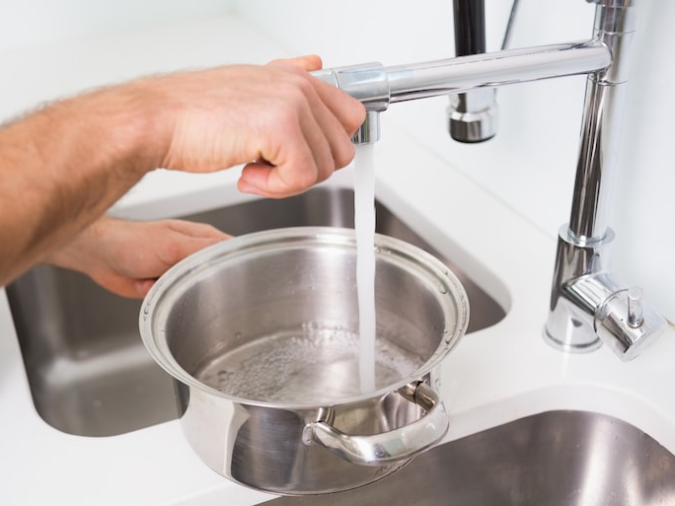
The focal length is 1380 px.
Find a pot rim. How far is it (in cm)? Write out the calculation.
Position in the image: (278, 242)
Endpoints: (142, 307), (465, 292)
Apparent size = √((465 − 142)² + (307 − 292)²) = 323 px
Actual size ≈ 21.7 cm
Distance = focal length × actual size ÷ apparent size = 1380 × 21.7 ÷ 323 = 92.7 cm
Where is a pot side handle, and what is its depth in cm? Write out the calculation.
Position in the image: (390, 439)
Endpoints: (304, 442), (447, 417)
Apparent size = √((447 − 304)² + (442 − 417)²) = 145 px
Actual size ≈ 8.0 cm
Distance = focal length × actual size ÷ apparent size = 1380 × 8.0 ÷ 145 = 76.1 cm
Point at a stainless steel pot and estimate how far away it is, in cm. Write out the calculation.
Position in the image: (303, 357)
Endpoints: (143, 339), (436, 369)
Apparent size = √((436 − 143)² + (369 − 339)²) = 295 px
Actual size ≈ 20.2 cm
Distance = focal length × actual size ÷ apparent size = 1380 × 20.2 ÷ 295 = 94.5 cm
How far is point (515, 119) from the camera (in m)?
1.048
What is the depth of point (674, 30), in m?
0.870
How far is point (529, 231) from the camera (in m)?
1.064
